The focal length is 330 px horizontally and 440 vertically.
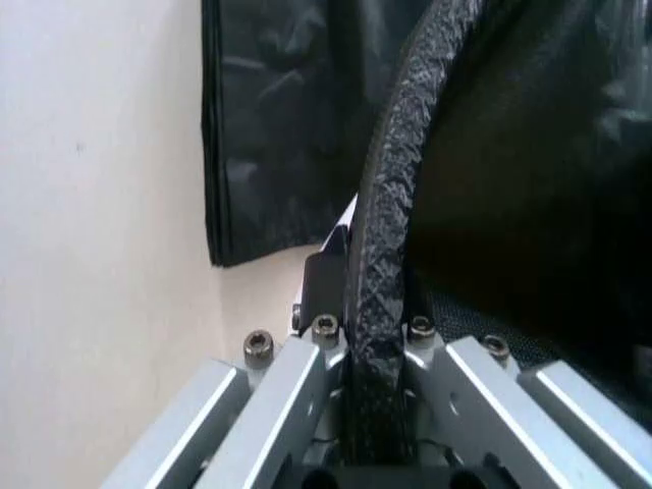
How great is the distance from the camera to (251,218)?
1.262 feet

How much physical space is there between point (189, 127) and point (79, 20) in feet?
0.445

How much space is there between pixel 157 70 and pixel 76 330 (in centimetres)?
27.0

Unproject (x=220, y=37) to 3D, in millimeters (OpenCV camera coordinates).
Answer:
(-104, -156, 323)

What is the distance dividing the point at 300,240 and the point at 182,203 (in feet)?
0.512

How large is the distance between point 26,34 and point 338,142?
35.3 cm

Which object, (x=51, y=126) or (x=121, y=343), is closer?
(x=51, y=126)

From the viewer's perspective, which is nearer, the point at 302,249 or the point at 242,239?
the point at 242,239

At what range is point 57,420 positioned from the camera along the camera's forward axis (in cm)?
43.8

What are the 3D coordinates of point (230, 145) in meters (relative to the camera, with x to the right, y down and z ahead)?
(-0.101, -0.081, 0.350)

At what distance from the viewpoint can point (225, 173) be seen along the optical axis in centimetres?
35.2

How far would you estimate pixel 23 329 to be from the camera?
16.00 inches

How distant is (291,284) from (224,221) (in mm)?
147

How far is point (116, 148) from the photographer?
0.390m

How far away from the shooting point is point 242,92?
1.152 feet

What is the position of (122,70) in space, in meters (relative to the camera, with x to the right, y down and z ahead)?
(-0.234, -0.152, 0.375)

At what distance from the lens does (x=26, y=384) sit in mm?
420

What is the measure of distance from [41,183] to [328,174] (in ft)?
1.123

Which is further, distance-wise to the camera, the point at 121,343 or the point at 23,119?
the point at 121,343

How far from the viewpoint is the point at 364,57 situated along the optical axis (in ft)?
1.329

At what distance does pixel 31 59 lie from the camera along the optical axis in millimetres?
353
